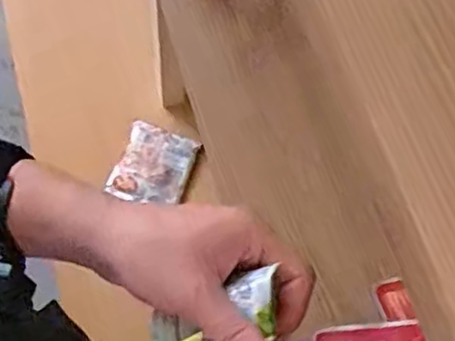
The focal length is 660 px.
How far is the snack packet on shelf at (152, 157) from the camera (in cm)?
93.2
